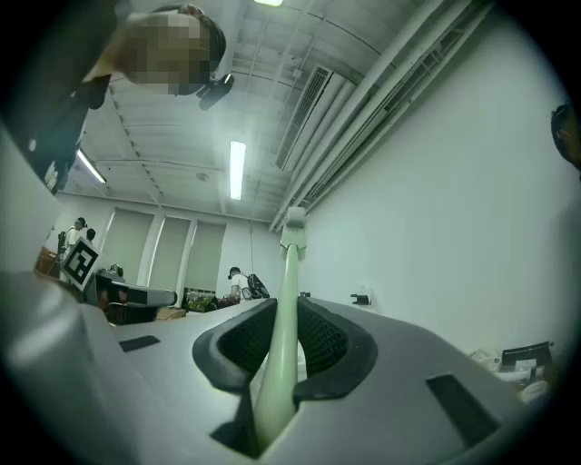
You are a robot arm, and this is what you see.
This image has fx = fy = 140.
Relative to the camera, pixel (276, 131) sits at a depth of 1.49 metres.
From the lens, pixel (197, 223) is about 2.90 metres away.
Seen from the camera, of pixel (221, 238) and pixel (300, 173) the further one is pixel (221, 238).
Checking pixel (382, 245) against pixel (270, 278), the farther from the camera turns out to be pixel (270, 278).
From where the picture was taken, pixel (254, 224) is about 3.33 metres away.
